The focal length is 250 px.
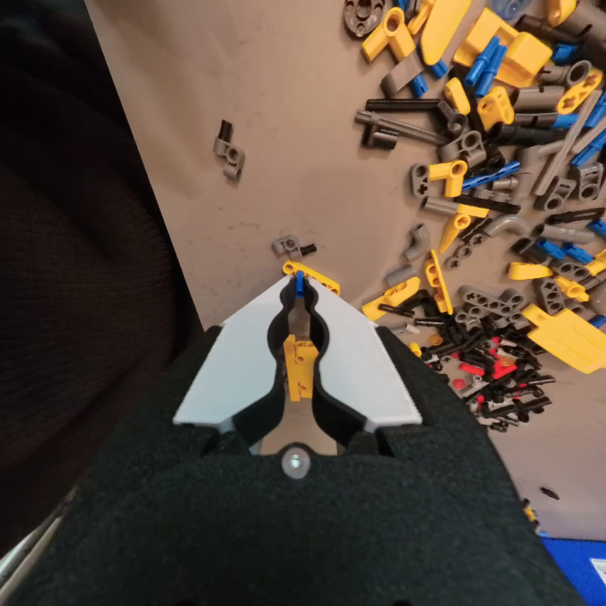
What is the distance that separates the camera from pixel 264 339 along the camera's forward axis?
0.089m

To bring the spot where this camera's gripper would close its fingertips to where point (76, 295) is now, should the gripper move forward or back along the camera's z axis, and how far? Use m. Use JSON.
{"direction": "forward", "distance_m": 0.018}

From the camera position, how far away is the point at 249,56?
11.5cm

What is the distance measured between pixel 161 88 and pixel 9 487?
0.251m

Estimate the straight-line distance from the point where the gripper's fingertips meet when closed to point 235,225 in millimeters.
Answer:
53

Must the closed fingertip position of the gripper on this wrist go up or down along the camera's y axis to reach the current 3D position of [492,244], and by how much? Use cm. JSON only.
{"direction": "up", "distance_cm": 1.8}

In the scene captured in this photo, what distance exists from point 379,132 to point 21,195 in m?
0.208

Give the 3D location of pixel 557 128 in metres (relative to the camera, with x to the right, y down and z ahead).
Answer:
(0.110, -0.075, 0.110)

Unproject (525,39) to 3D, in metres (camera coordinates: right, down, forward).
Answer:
(0.083, -0.098, 0.095)

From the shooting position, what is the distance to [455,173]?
12.4 centimetres

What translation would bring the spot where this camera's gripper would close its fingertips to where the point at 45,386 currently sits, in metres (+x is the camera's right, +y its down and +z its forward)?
(-0.160, 0.067, 0.006)

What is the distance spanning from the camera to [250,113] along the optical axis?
12.6 centimetres

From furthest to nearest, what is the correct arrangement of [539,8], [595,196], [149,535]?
[595,196] > [539,8] > [149,535]

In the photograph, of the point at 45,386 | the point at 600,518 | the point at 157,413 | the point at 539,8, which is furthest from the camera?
the point at 600,518

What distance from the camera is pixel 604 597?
244mm

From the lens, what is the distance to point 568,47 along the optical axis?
9.7 centimetres

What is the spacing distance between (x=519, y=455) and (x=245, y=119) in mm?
334

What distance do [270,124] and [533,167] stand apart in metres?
0.127

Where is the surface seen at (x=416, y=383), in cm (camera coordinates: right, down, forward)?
(3.3, 2.4, 7.4)

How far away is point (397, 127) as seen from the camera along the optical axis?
0.116 m

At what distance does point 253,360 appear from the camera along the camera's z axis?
82 millimetres

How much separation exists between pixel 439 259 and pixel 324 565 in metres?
0.149

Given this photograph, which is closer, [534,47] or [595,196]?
[534,47]

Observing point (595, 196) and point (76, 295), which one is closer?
point (595, 196)

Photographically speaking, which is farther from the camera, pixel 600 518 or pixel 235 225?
pixel 600 518

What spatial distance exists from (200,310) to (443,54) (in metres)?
0.195

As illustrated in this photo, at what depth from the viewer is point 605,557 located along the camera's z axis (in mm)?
267
